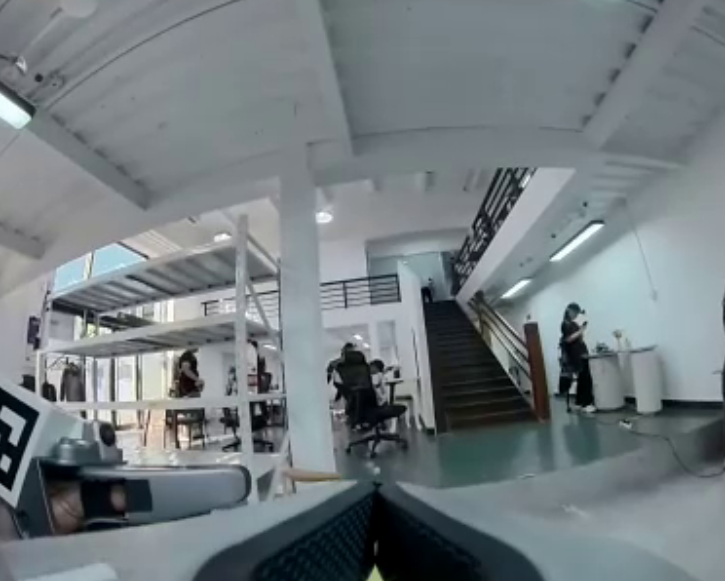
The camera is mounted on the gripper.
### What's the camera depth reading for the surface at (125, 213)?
Approximately 8.1 ft

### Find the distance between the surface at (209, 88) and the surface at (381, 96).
Approximately 3.7 ft

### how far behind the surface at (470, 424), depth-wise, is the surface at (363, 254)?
Approximately 11.0 ft

